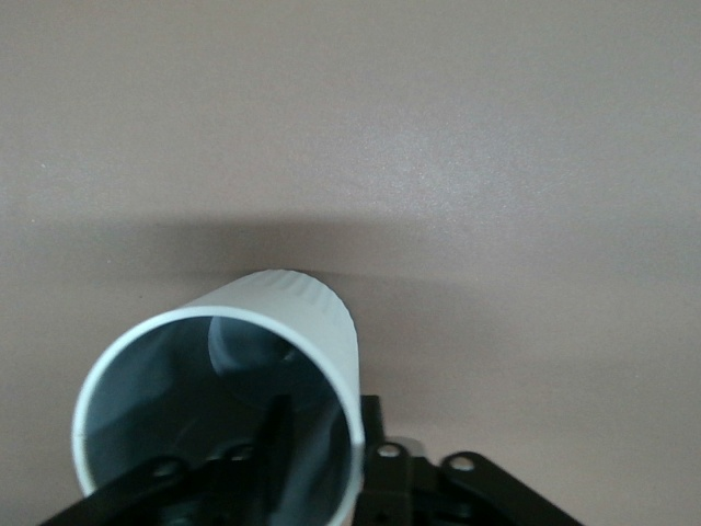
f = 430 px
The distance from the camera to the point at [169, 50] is 19 cm.
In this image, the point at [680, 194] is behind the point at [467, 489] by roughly 10 cm.
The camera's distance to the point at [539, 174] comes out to 20 cm.
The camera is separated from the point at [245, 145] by 20 cm.
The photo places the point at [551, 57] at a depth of 19 cm.
